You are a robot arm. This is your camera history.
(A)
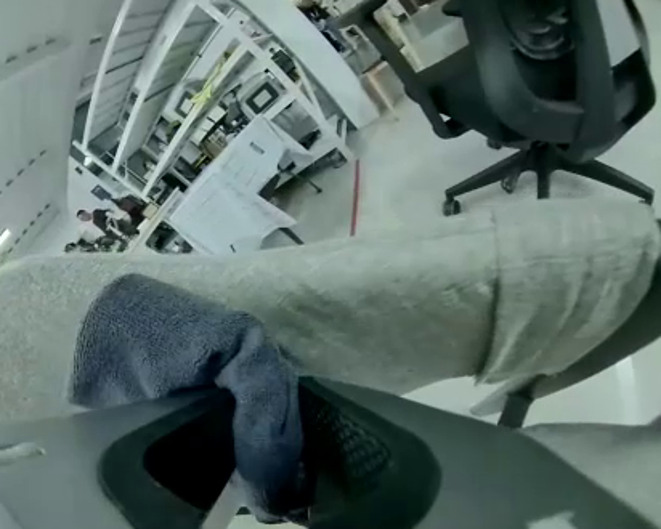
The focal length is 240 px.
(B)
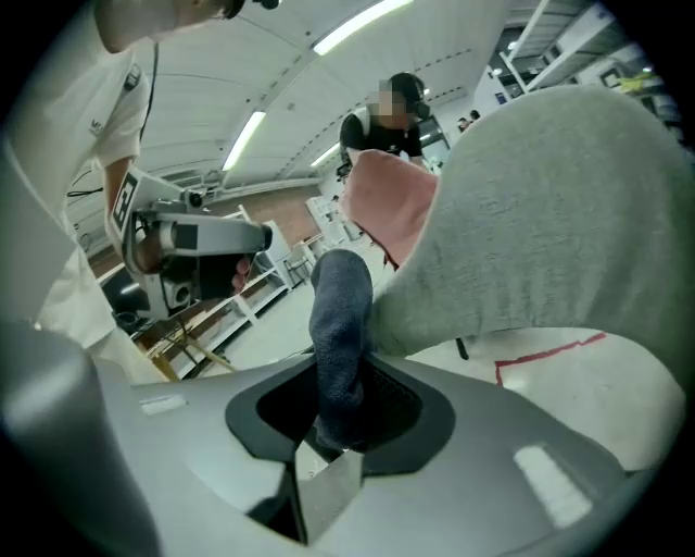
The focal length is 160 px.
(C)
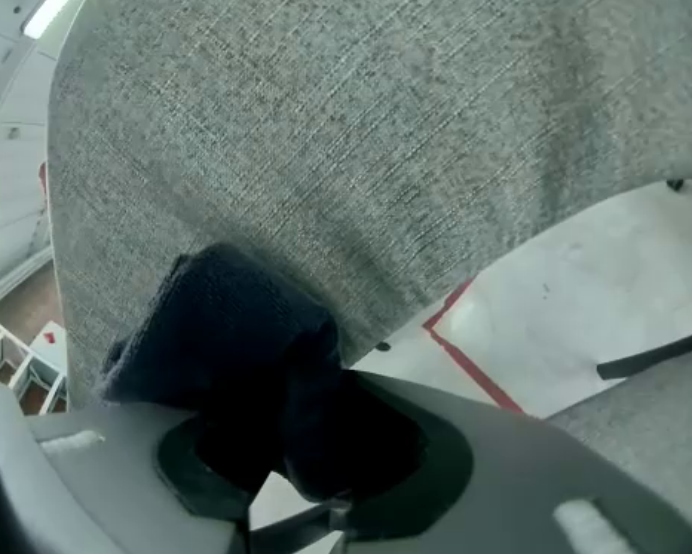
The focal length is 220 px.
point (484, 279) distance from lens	2.1 feet
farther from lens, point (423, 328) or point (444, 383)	Point (423, 328)
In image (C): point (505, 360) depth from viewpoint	1.6 feet
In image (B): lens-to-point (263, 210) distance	13.0 feet
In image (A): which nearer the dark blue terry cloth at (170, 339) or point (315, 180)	The dark blue terry cloth at (170, 339)
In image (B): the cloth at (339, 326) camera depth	0.3 feet
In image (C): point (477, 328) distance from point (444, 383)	0.6 feet
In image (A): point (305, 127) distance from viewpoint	6.3 feet
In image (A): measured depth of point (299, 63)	4.9 feet
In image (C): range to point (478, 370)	1.7 feet
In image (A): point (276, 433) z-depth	0.3 feet
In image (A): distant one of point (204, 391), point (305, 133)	Point (305, 133)
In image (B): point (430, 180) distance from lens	1.2 feet
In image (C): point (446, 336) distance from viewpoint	2.0 feet
